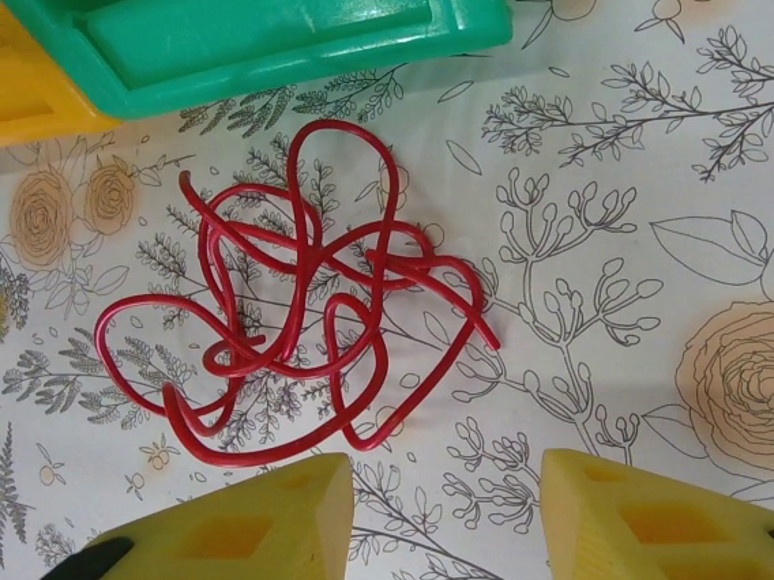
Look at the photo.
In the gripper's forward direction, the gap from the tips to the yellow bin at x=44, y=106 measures 9.1 cm.
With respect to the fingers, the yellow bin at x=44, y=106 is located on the left.
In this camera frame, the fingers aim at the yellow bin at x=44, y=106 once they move up.
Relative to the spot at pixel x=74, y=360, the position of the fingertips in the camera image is lower.
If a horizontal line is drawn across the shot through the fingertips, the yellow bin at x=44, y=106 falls above it.
